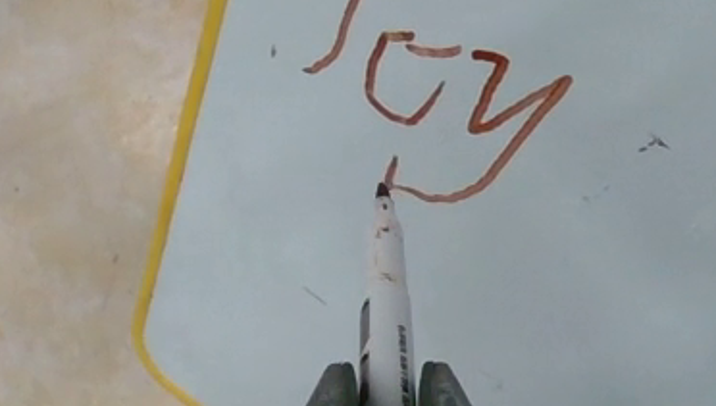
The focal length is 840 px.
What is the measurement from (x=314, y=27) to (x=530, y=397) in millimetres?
142

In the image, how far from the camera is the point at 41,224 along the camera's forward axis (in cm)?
43.8

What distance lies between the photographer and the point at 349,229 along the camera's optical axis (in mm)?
289

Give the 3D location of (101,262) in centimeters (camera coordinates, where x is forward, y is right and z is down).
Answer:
(43.0, -12.9, 3.1)

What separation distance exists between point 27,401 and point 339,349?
190 millimetres

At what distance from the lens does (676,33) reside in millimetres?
205

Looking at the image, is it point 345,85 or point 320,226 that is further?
point 320,226

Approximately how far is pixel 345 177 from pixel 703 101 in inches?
4.63

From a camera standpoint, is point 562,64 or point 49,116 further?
point 49,116

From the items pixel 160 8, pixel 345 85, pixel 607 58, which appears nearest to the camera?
pixel 607 58

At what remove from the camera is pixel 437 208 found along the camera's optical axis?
0.268 metres

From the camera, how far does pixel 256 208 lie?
0.304 metres

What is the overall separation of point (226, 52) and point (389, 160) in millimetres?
63

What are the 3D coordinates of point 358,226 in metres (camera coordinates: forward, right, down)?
(0.286, 0.001, 0.008)

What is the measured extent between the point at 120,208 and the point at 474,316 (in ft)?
0.743

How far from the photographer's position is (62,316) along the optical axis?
0.425 meters

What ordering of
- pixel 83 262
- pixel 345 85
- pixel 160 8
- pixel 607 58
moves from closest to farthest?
1. pixel 607 58
2. pixel 345 85
3. pixel 83 262
4. pixel 160 8

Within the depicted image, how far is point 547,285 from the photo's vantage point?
25.9 cm

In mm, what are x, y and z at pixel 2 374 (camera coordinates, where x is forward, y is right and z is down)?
(422, -176, 86)

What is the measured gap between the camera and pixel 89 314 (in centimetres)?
42.4

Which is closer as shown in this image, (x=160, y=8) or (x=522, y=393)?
(x=522, y=393)

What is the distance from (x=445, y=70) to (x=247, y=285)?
129 mm

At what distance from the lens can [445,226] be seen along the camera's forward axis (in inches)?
10.60
